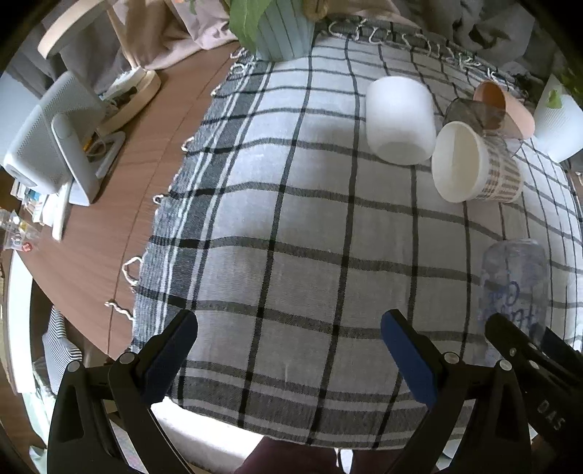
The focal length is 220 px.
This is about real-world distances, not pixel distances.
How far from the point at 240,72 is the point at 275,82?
8.0 centimetres

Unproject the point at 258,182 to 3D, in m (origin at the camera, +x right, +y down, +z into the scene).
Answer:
(-0.028, -0.059, 0.197)

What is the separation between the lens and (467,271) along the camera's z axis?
0.496 feet

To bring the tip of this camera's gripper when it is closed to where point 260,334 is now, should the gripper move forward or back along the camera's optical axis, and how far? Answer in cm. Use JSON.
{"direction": "forward", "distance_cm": 3.0}

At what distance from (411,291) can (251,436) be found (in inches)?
7.12

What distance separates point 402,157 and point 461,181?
5.7cm

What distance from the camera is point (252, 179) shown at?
199 millimetres

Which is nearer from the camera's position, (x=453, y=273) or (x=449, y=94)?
(x=453, y=273)

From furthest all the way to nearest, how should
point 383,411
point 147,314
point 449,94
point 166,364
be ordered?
point 449,94 > point 147,314 > point 383,411 > point 166,364

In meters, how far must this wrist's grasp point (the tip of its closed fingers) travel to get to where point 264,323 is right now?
0.044

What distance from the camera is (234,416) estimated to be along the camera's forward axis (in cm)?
14.3

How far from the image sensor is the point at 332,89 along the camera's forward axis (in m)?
0.226

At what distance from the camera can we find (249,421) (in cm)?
14.1

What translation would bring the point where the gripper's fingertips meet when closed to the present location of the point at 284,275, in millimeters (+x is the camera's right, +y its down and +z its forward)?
(-4, -13, 41)

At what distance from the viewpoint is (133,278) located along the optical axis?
0.194 metres

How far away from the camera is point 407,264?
161mm

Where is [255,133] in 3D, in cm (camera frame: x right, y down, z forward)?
(-3.6, -12.0, 21.4)

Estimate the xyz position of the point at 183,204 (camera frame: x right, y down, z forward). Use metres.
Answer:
(-0.105, -0.042, 0.202)

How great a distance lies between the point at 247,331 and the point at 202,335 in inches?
1.59

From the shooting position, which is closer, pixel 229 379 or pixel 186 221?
pixel 229 379

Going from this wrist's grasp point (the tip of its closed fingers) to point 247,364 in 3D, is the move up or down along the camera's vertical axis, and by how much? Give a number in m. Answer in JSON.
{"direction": "down", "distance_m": 0.056}

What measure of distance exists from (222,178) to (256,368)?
0.172m

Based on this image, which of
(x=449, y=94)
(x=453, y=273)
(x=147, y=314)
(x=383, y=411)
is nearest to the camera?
(x=383, y=411)

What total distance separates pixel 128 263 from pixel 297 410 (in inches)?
8.66

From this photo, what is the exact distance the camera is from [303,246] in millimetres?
176

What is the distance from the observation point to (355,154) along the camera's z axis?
0.637 ft
